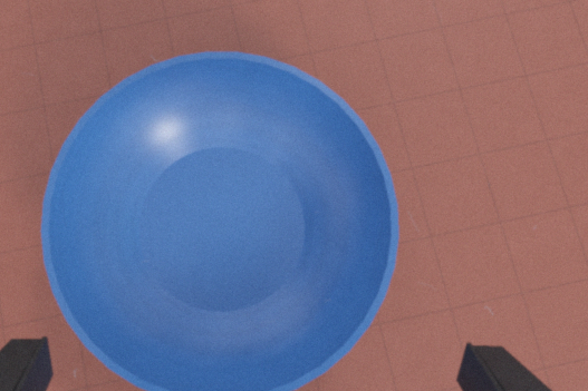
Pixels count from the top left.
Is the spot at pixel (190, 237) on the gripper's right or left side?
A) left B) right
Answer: A
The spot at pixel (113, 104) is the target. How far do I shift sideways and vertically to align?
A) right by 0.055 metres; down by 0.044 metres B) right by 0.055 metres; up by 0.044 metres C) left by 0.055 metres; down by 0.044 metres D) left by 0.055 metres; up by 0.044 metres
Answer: D
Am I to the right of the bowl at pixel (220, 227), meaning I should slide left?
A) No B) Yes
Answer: B
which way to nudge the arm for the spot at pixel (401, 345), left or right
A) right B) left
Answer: A
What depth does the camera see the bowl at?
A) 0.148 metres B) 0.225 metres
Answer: B
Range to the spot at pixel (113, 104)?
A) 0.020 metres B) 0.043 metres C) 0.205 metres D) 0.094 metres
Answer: C
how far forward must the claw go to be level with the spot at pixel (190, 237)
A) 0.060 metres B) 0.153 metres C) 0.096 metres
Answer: C
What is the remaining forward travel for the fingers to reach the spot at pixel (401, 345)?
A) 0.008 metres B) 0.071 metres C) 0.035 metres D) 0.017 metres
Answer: B
